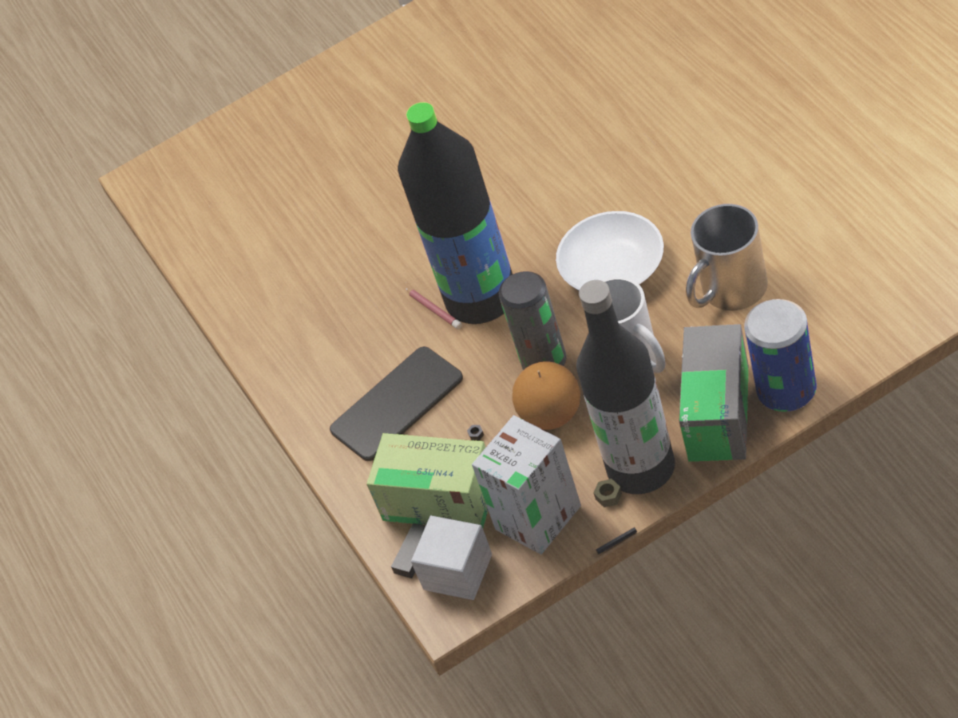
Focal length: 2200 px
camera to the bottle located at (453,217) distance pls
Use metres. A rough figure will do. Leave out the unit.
2.4
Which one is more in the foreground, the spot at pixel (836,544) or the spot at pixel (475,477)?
spot at pixel (475,477)
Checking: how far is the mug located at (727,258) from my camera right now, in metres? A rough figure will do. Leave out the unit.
2.4
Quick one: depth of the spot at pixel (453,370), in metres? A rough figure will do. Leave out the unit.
2.5
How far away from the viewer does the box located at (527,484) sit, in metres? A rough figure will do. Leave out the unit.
2.3
